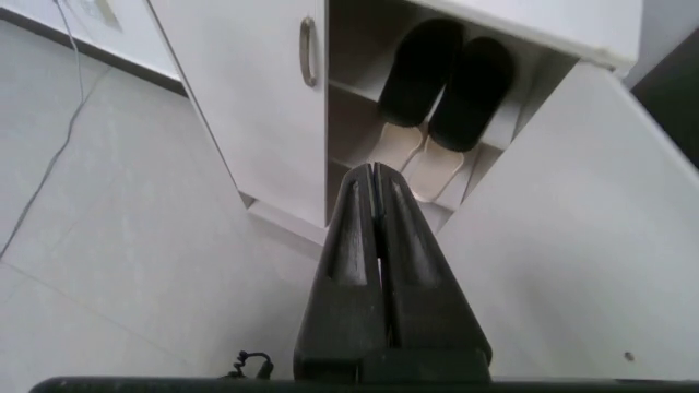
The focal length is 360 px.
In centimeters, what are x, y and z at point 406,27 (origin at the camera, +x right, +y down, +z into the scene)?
(9.9, -27.5, 58.4)

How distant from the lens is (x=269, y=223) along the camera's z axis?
1.01m

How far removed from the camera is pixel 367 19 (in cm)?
59.9

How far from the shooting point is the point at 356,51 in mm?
584

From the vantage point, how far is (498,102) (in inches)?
20.72

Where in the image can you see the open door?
(557, 228)

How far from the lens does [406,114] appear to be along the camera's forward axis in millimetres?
527

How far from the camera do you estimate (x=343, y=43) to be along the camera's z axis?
59.0 cm

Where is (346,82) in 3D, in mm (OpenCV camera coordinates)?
(0, -175, 552)

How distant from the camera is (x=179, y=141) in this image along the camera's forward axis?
1130mm

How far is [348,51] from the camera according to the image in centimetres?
58.7
